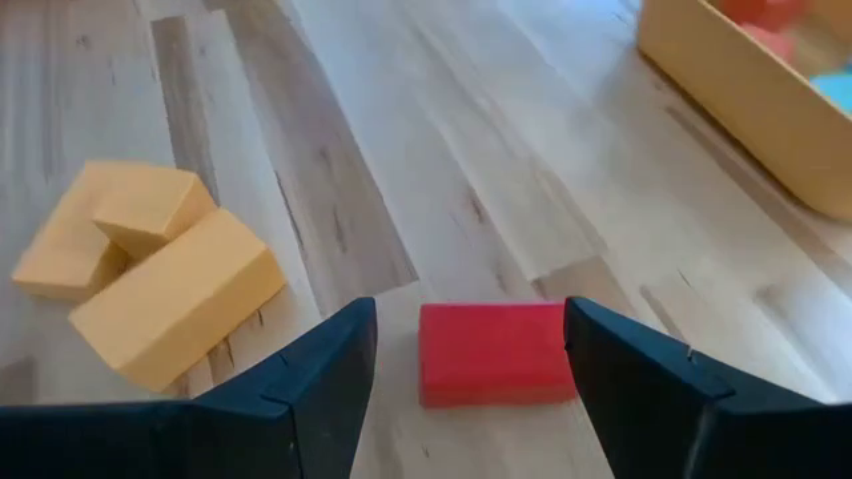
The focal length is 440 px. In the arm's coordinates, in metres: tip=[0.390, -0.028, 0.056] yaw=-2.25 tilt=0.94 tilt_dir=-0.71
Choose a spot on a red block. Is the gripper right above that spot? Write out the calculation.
Red block: at (494, 353)
Going straight down, the gripper lands at: (463, 361)
Error right in the picture ≈ 0.010 m
Error up in the picture ≈ 0.003 m
Picture right, in the arm's axes = (cos(yaw), sin(yaw)) = (cos(-2.25), sin(-2.25)) = (-0.628, -0.778)
Picture up, in the arm's axes = (-sin(yaw), cos(yaw)) = (0.778, -0.628)
Move = error right × picture right + error up × picture up = 0.010 × (-0.628, -0.778) + 0.003 × (0.778, -0.628) = (-0.004, -0.010) m
New position = tip + move = (0.390, -0.028) + (-0.004, -0.010) = (0.386, -0.038) m
Distance to move = √((-0.004)² + (-0.010)²) = 0.011 m
Lined up (within 0.02 m)? 0.011 < 0.02, so yes
